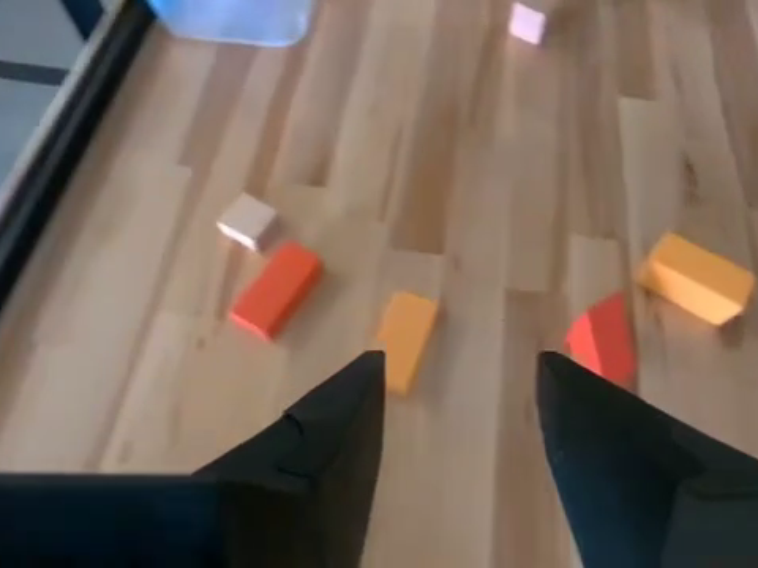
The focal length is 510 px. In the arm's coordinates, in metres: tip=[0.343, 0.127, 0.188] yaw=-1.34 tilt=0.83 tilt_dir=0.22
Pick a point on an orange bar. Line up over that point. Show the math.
Orange bar: pixel (409, 313)
Where the gripper would land: (434, 489)
Error right in the image ≈ -0.015 m
Error up in the image ≈ 0.101 m
Image right, in the arm's axes = (cos(yaw), sin(yaw)) = (cos(-1.34), sin(-1.34)) = (0.229, -0.973)
Image up, in the arm's axes = (-sin(yaw), cos(yaw)) = (0.973, 0.229)
Move = error right * image right + error up * image up = -0.015 * (0.229, -0.973) + 0.101 * (0.973, 0.229) = (0.095, 0.038) m
New position = tip + move = (0.343, 0.127) + (0.095, 0.038) = (0.438, 0.165) m
Length of the move = sqrt(0.095^2 + 0.038^2) = 0.102 m
Lined up already (within 0.02 m)? 0.102 >= 0.02, so no
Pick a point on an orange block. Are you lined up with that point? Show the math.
Orange block: pixel (269, 300)
Where the gripper would land: (434, 489)
Error right in the image ≈ -0.104 m
Error up in the image ≈ 0.109 m
Image right, in the arm's axes = (cos(yaw), sin(yaw)) = (cos(-1.34), sin(-1.34)) = (0.229, -0.973)
Image up, in the arm's axes = (-sin(yaw), cos(yaw)) = (0.973, 0.229)
Move = error right * image right + error up * image up = -0.104 * (0.229, -0.973) + 0.109 * (0.973, 0.229) = (0.082, 0.126) m
New position = tip + move = (0.343, 0.127) + (0.082, 0.126) = (0.425, 0.253) m
Length of the move = sqrt(0.082^2 + 0.126^2) = 0.150 m
Lined up (within 0.02 m)? 0.150 >= 0.02, so no
